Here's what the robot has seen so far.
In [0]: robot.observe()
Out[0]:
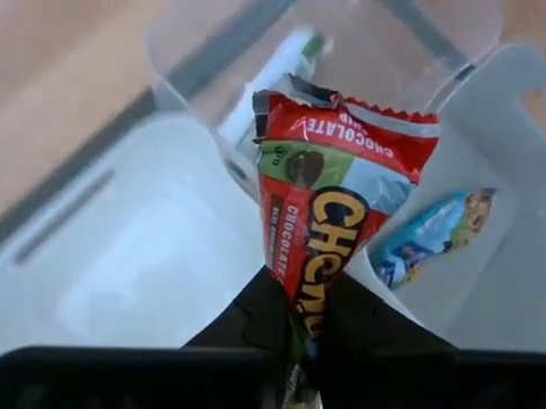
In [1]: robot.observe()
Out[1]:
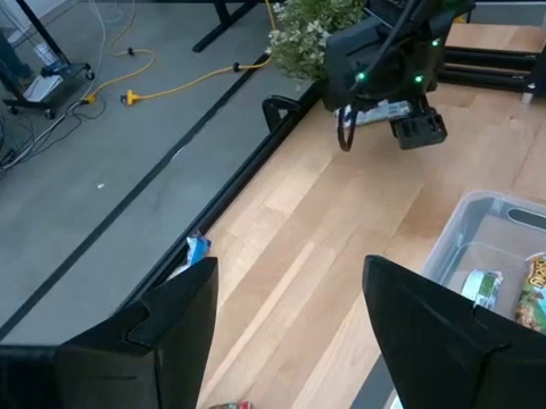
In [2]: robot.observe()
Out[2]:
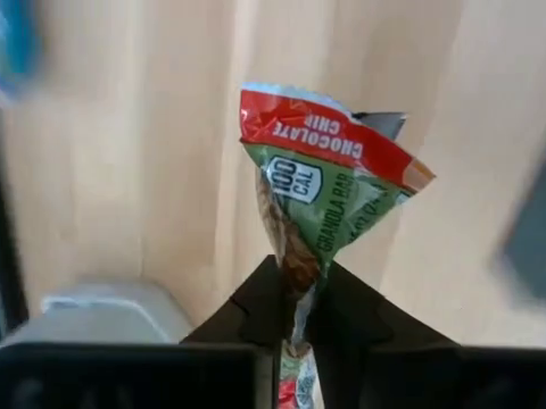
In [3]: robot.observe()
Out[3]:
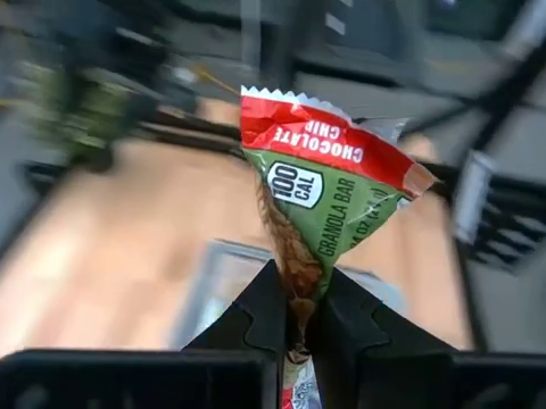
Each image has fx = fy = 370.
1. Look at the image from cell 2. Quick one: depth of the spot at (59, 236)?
21.8 centimetres.
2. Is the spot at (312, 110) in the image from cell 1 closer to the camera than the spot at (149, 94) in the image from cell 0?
No.
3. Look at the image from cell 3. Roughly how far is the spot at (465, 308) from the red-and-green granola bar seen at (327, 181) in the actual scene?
61.8 centimetres.
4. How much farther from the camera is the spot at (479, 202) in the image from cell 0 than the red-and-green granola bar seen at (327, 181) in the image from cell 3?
20.7 centimetres.
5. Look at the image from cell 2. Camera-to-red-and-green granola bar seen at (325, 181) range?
7.7 centimetres.
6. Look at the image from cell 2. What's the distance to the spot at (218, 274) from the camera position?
21.0 centimetres.
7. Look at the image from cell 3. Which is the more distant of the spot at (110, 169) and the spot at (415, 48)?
The spot at (415, 48).
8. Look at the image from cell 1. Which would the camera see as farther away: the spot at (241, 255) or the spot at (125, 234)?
The spot at (125, 234).
